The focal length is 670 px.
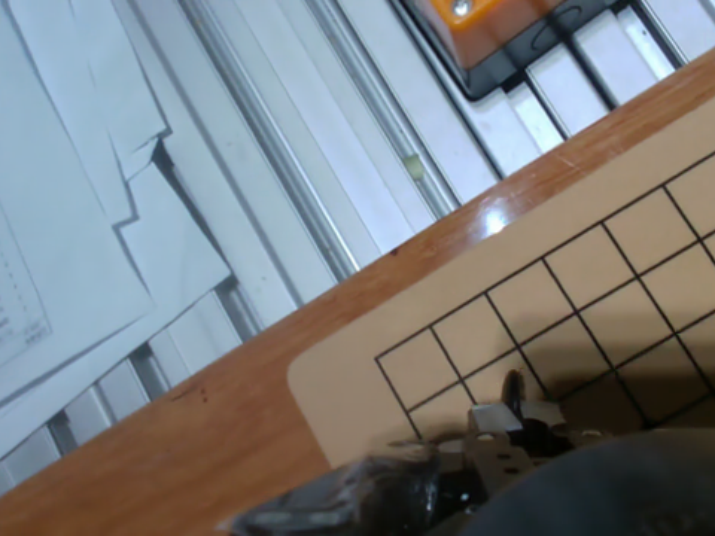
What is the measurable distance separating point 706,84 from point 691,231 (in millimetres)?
52

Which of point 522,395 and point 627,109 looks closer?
point 522,395

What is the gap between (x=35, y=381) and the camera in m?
0.28

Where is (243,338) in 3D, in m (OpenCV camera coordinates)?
(-0.045, 0.028, 0.269)

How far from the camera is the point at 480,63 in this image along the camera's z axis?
8.78 inches

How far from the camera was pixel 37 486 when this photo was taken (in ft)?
0.92

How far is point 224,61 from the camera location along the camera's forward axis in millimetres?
279

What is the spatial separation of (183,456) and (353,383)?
0.243ft

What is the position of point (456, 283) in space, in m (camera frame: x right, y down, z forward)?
(0.036, 0.006, 0.244)

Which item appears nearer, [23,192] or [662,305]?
[662,305]

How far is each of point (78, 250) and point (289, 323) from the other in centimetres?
9.4

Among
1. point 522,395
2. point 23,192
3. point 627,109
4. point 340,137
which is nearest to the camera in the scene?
point 522,395

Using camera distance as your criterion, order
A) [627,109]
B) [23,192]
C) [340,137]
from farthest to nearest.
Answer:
[23,192] > [340,137] > [627,109]

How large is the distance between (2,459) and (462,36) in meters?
0.25

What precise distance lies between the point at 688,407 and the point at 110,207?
0.23m

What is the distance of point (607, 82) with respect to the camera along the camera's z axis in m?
0.24

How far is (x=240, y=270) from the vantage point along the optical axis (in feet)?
0.89

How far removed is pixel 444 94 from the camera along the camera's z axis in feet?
0.84

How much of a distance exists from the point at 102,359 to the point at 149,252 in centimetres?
4.7

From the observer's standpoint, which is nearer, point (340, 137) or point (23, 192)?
point (340, 137)

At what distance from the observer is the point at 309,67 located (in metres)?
0.27

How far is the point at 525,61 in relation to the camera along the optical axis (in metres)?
0.24

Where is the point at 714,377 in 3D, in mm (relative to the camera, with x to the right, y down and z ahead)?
(119, 37, 220)
